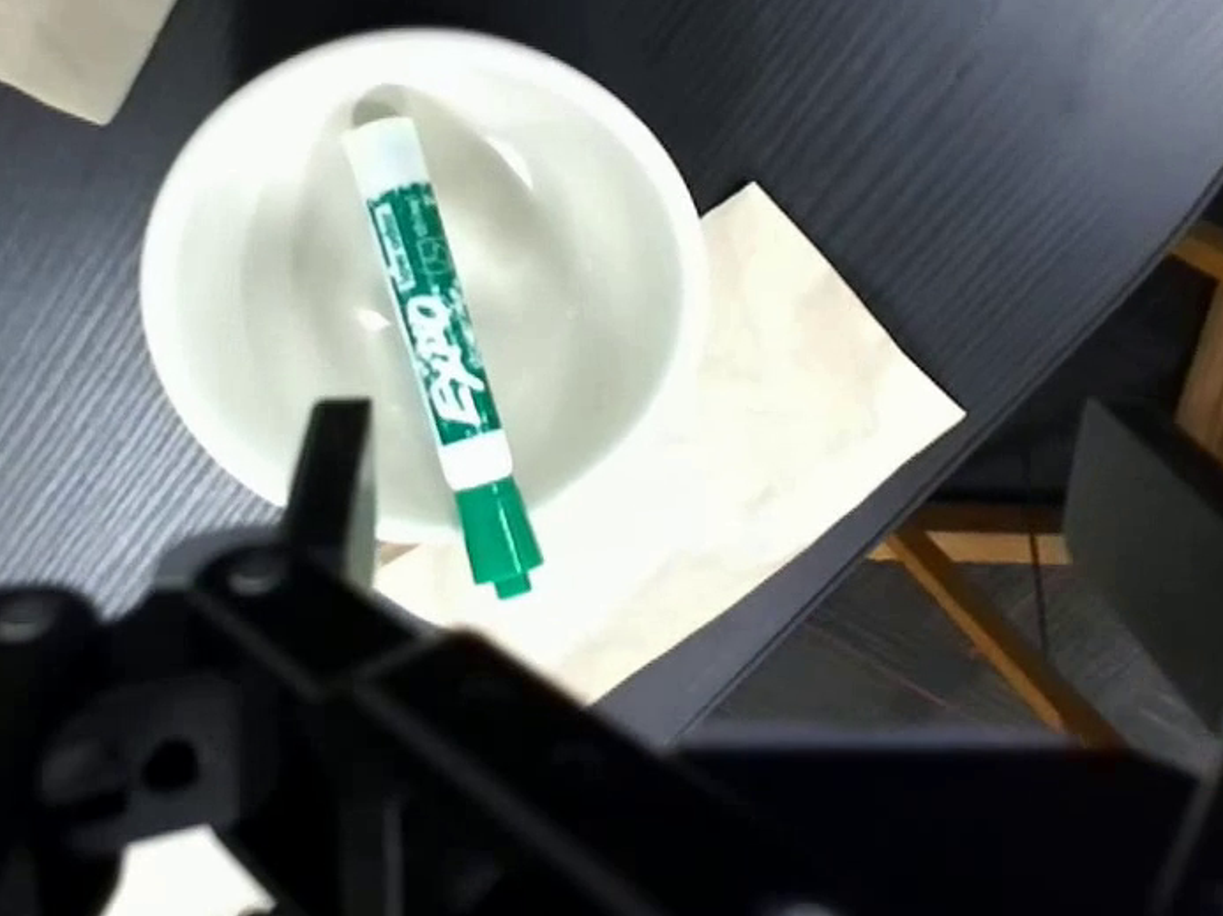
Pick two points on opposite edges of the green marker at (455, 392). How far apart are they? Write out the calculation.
Actual size ≈ 12.4 cm
Edges: (375, 118), (516, 597)
Size in the image = √((516 - 375)² + (597 - 118)²) = 499 px
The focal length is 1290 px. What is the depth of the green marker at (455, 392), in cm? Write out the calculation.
Depth = focal length × actual size / size in the image = 1290 × 12.4 / 499 = 32.1 cm
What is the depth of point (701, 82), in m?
0.334
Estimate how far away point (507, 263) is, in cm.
34.7
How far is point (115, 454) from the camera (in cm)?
38.1
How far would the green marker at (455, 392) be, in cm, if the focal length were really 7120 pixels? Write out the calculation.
Depth = focal length × actual size / size in the image = 7120 × 12.4 / 499 = 176.9 cm
